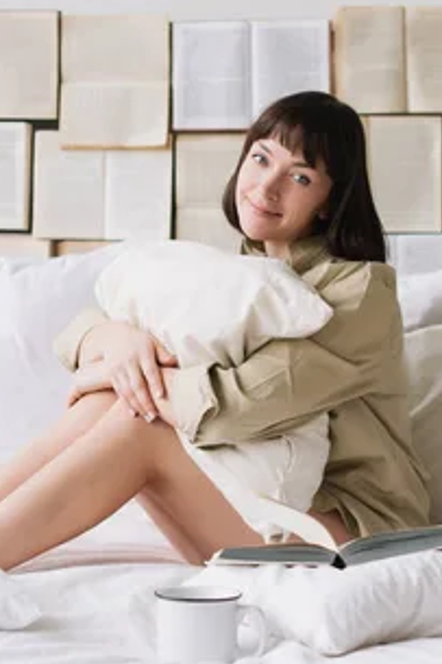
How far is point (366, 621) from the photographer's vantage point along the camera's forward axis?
4.18 ft

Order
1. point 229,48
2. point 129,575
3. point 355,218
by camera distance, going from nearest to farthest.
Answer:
point 129,575, point 355,218, point 229,48

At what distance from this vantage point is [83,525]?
1.69 m

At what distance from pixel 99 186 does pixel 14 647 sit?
1.30 m

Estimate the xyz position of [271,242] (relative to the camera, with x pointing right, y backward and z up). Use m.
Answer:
(0.08, -2.05, 0.14)

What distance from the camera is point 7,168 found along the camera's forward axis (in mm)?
2417

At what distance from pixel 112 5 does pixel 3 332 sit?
0.73 m

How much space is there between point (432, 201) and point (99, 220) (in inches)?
23.9

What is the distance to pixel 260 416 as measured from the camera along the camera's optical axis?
171 cm

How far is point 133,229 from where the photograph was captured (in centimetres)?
241

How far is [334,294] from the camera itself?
185 centimetres

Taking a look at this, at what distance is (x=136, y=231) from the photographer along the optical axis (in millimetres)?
2406

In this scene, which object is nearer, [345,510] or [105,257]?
[345,510]

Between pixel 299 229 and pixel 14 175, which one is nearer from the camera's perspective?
pixel 299 229

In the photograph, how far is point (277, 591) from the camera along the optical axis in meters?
1.35

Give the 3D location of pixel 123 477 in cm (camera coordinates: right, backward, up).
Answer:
(-12, -171, -18)

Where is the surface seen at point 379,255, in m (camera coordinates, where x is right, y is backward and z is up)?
(0.25, -2.04, 0.12)

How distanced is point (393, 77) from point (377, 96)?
0.15ft

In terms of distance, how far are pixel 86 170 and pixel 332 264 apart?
0.67 meters

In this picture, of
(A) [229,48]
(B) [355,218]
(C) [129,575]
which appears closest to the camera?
(C) [129,575]

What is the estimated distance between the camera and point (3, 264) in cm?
225

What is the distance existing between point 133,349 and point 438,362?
60 centimetres

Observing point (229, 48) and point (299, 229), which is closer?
point (299, 229)
